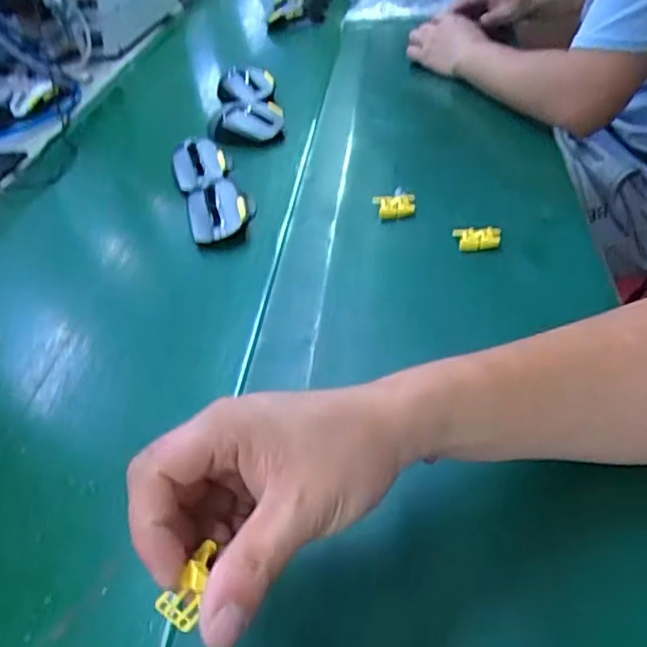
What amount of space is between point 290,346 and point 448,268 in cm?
18.1

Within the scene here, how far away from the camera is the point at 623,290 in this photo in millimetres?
883

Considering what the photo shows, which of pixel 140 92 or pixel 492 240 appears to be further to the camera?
pixel 140 92

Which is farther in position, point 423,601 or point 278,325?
point 278,325

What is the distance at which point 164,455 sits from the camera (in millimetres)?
261

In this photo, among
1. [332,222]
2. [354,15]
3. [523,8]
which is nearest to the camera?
[332,222]

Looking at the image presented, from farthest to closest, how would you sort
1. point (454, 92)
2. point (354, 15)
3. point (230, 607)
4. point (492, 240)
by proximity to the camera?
point (354, 15) → point (454, 92) → point (492, 240) → point (230, 607)

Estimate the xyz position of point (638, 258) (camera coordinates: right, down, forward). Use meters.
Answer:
(0.436, -0.090, 0.846)

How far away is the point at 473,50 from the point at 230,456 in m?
0.716

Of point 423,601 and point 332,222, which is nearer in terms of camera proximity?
point 423,601

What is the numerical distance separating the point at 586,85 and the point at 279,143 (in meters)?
0.368

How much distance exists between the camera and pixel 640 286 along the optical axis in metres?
0.887

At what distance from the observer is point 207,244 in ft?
2.036

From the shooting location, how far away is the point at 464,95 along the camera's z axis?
848 mm

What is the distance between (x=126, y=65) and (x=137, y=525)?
38.87 inches

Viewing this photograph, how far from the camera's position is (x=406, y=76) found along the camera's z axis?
0.881 meters

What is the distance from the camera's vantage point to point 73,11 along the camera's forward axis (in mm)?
976

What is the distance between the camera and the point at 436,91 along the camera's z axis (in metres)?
0.860

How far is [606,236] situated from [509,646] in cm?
64.9

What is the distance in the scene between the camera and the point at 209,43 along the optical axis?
1662mm

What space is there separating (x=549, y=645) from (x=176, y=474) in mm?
219

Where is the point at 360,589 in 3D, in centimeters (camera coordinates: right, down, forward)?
(2.2, 15.6, 35.9)

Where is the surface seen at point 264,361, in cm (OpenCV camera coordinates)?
(-4.7, 3.1, 49.5)
